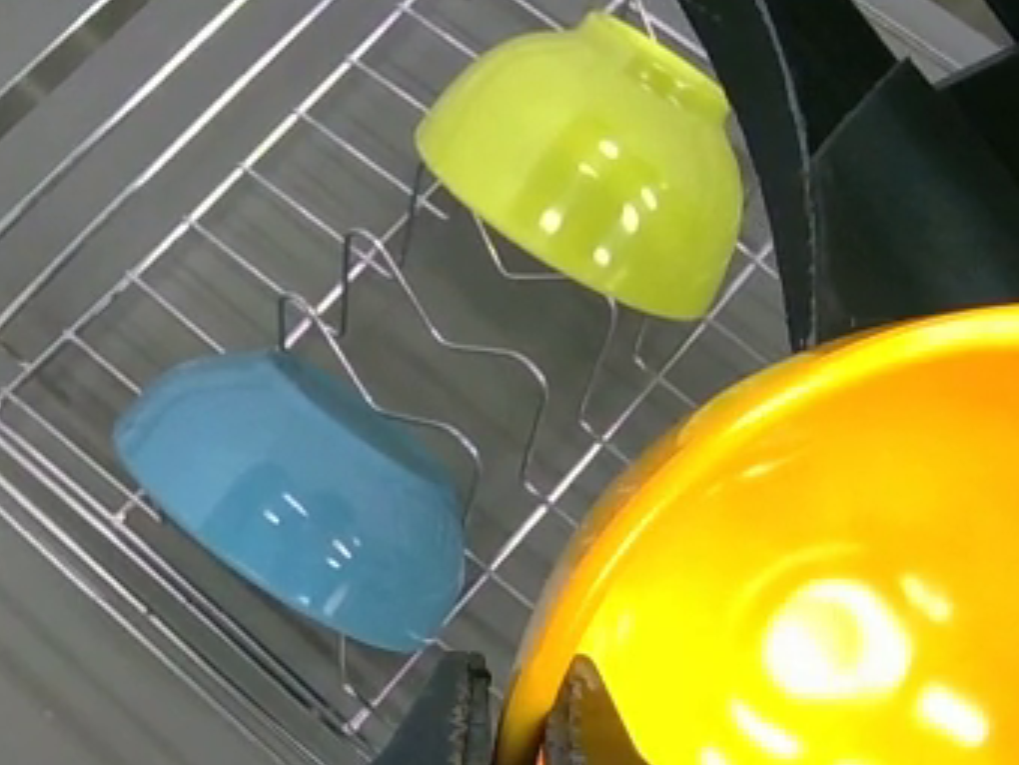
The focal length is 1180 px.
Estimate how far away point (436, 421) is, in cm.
43.1
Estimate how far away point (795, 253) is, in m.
0.184
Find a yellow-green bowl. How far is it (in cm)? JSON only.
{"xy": [579, 142], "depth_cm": 34.2}
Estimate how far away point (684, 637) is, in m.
0.167
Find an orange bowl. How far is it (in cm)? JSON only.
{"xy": [948, 607], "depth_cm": 17.1}
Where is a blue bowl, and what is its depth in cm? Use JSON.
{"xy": [253, 448], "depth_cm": 31.7}
